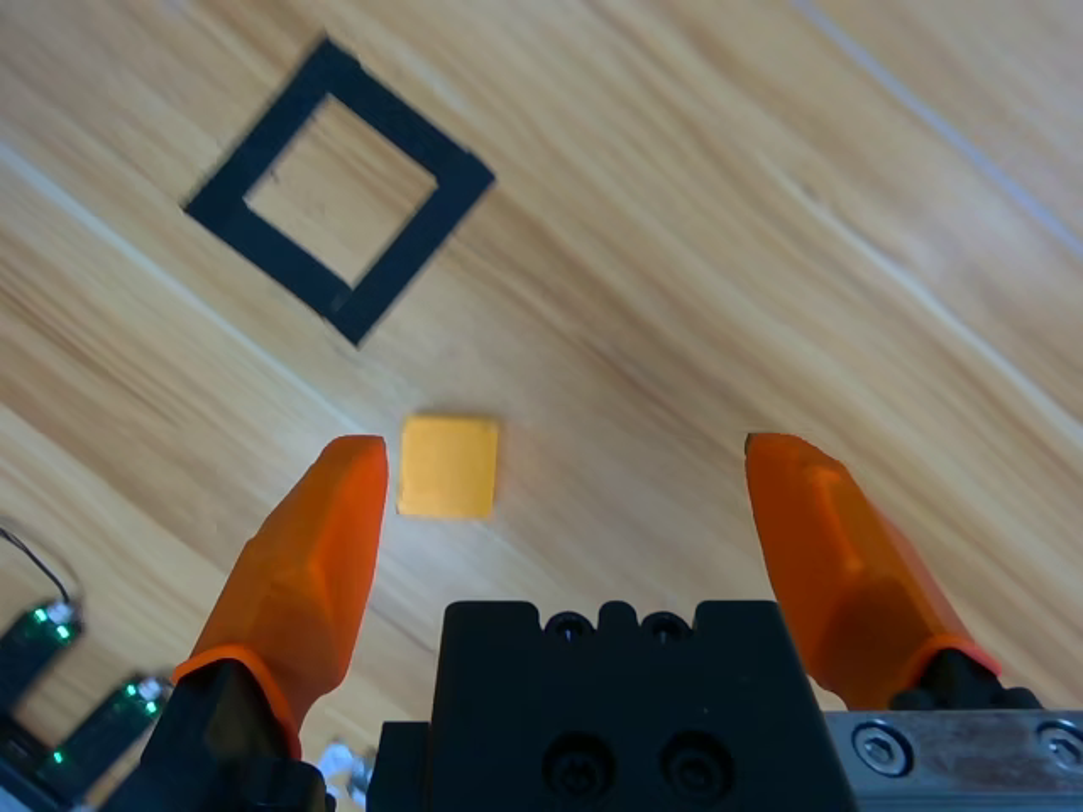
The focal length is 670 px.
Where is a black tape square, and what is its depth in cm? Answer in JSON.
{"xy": [329, 71], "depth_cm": 30.0}
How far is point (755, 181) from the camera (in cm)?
31.1
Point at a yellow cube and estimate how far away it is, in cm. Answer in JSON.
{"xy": [449, 452], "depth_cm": 26.8}
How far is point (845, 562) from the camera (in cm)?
10.6
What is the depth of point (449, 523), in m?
0.308
